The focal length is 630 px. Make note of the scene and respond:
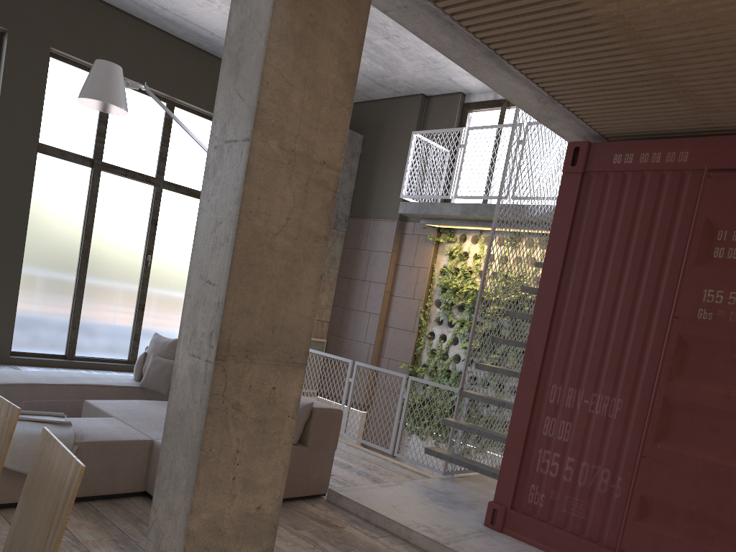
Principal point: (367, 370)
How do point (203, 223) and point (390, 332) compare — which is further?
point (390, 332)

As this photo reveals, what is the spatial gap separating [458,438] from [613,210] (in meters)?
2.81

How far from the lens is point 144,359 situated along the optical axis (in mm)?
6732

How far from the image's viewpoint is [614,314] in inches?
180

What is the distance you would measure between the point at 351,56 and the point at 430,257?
22.5 ft

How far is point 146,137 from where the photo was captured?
9612mm

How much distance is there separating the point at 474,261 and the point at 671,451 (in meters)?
5.57

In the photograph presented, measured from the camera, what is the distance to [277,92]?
269cm

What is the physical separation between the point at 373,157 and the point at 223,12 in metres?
3.20

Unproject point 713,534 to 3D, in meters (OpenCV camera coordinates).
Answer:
(2.20, 1.04, 4.02)

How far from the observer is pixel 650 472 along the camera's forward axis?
14.0ft

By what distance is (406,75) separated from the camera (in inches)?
365

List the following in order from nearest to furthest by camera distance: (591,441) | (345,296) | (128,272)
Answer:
(591,441)
(128,272)
(345,296)

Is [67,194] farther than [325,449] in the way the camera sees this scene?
Yes

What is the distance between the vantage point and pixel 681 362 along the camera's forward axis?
13.8 ft

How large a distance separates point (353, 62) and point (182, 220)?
798cm

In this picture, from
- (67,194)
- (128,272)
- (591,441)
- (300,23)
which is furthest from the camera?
(128,272)

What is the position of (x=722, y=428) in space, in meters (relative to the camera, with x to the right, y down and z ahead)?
(2.26, 0.36, 4.02)

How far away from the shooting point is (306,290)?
302 centimetres

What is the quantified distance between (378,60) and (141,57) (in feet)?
11.3

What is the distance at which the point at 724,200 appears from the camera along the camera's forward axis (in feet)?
13.3

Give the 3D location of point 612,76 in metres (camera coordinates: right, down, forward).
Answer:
(1.43, -1.73, 3.70)

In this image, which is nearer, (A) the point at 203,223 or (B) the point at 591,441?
(A) the point at 203,223
